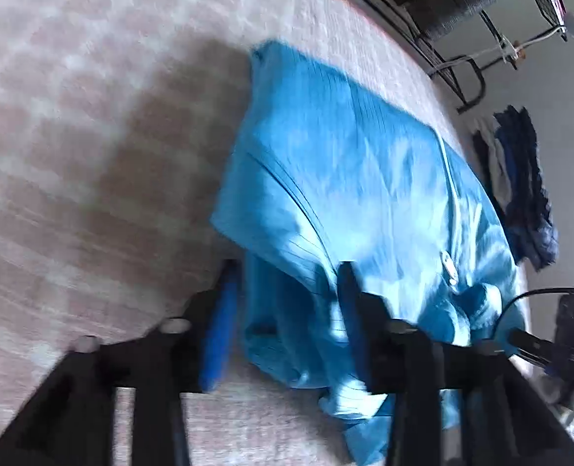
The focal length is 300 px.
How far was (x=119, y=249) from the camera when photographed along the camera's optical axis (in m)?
0.135

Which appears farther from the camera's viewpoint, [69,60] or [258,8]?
[258,8]

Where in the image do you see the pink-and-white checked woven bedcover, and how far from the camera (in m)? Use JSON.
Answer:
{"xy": [62, 102], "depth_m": 0.131}

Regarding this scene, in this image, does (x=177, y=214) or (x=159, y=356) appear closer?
(x=159, y=356)

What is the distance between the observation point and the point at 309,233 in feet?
0.450

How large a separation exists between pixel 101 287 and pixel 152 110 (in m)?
0.107

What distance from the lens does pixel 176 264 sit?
151 mm

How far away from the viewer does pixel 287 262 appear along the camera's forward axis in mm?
124

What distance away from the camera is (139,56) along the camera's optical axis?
0.535 feet

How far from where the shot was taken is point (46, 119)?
124mm

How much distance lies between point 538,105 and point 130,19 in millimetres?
1713

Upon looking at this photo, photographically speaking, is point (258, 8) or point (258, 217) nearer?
point (258, 217)

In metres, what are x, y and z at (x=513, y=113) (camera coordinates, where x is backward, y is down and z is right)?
(-0.501, -0.247, 0.507)

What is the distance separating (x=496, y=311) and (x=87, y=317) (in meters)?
0.292

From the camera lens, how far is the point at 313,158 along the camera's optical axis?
16.0 centimetres

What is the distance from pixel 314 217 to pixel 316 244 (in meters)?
0.014

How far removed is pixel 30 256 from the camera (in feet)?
0.361

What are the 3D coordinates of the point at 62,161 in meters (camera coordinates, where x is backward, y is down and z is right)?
(-0.127, -0.034, -0.120)
